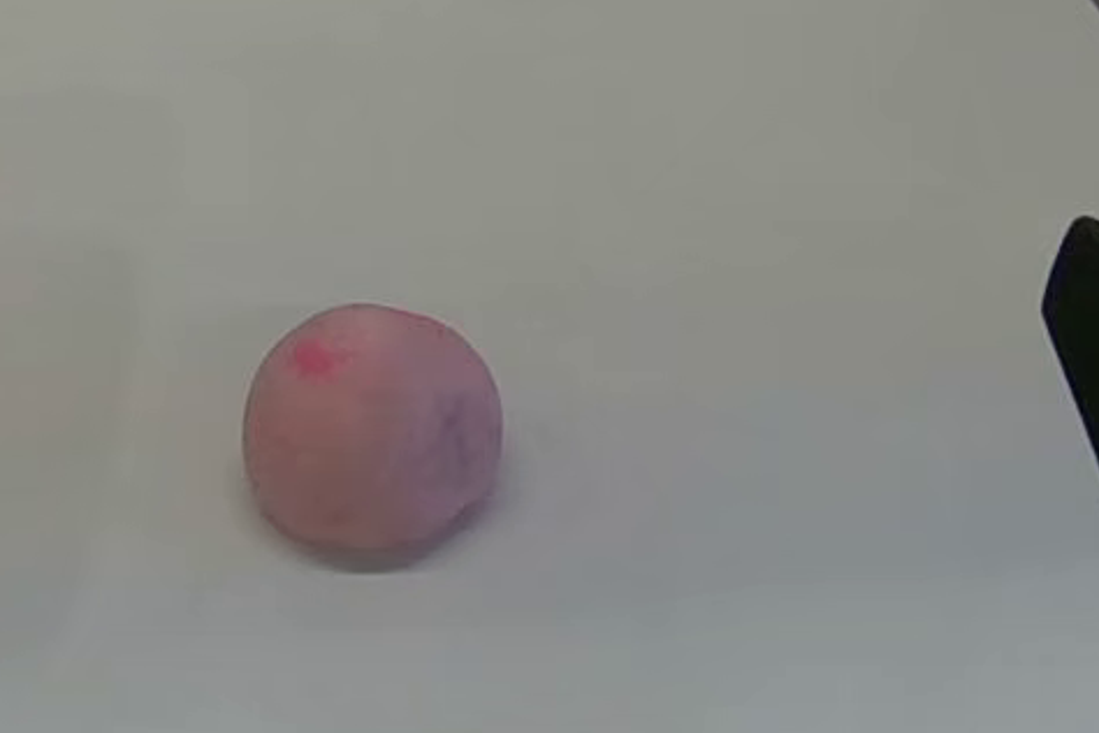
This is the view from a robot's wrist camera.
The true width of the small round pale pink peach is 5.6cm.
